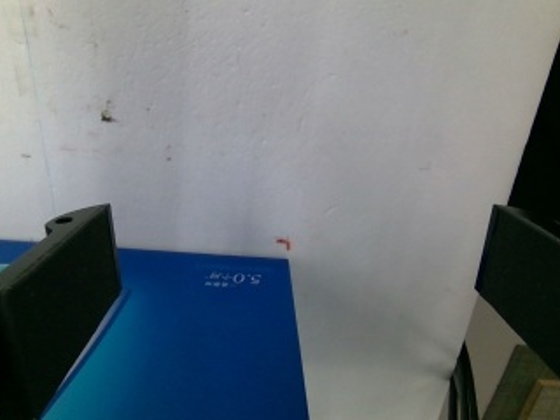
Prompt: What depth would a depth sensor at the camera report for the blue box at pixel (182,349) in mm? A rough figure will do.
Response: 172 millimetres

Prompt: Which one is closer to the lens, point (308,394) or point (63,86), in this image?
Response: point (63,86)

Prompt: Any idea how far point (462,90) is from the blue box at pixel (182,349) in mm? A rough figure will do.
Response: 212 millimetres

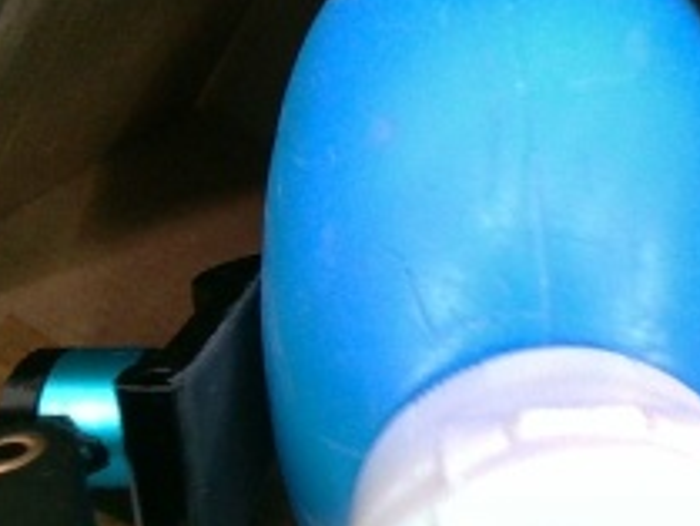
Prompt: What depth would a depth sensor at the camera report for the blue bulb at pixel (524,206) in mm? A rough figure will do.
Response: 64 millimetres

Prompt: Which one is closer to the lens, point (222,159) or point (393,366), in this image?
Response: point (393,366)

Prompt: Any idea how far point (169,38) is from the blue bulb at pixel (524,206) in mm? A rough figure will do.
Response: 113 millimetres

